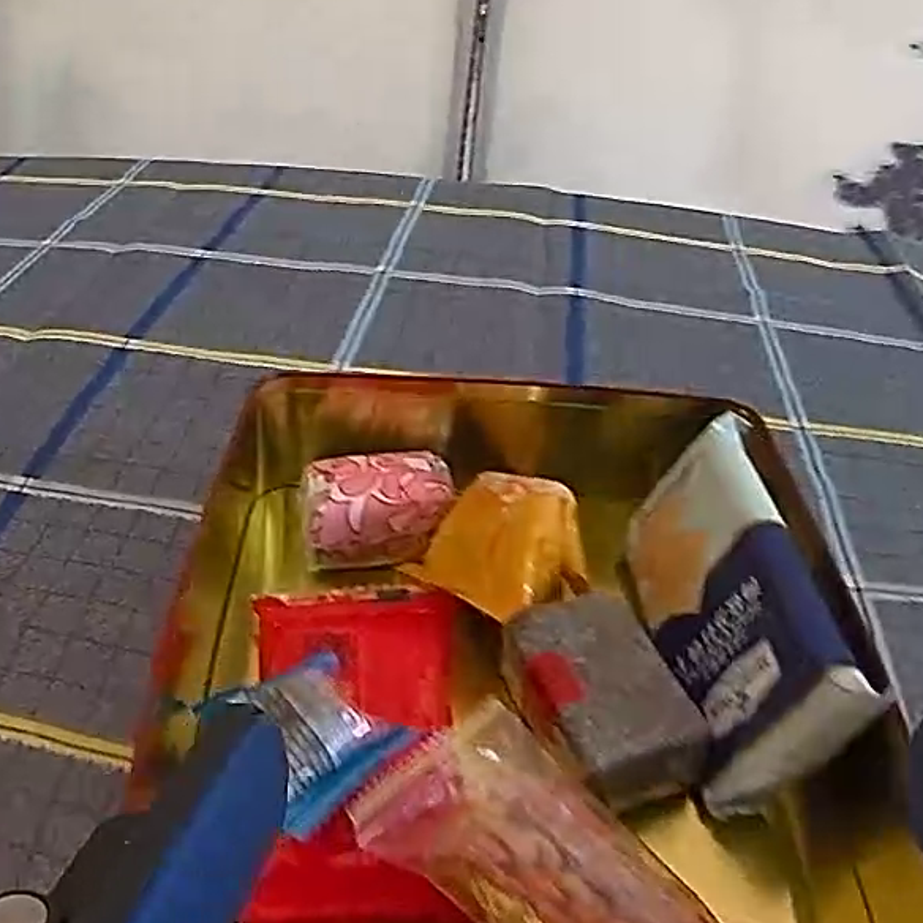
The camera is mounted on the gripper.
With col = 1 - int(2 * x / width), which index would the tall white-and-navy packet near (x=749, y=618) get, column 1 or column 0?
a: column 1
b: column 0
Answer:
b: column 0
Would sliding the pink roll near (x=375, y=503) rightward in the image start closing the horizontal gap to the grey block near (x=617, y=688)?
a: yes
b: no
Answer:
a: yes
Suppose the orange packet near (x=512, y=538) stays put and the tall white-and-navy packet near (x=749, y=618) gets nudged toward it. Seen from the camera, does the tall white-and-navy packet near (x=749, y=618) slide left or right?
a: left
b: right
Answer:
a: left
Suppose the image is rotated 180 degrees. Which of the grey block near (x=617, y=688) or the orange packet near (x=512, y=538) would end up nearer the top edge?
a: the orange packet
b: the grey block
Answer:
b: the grey block
Would you be wrong to say the grey block near (x=617, y=688) is in neither the centre nor the right of the picture?
a: yes
b: no
Answer:
a: yes
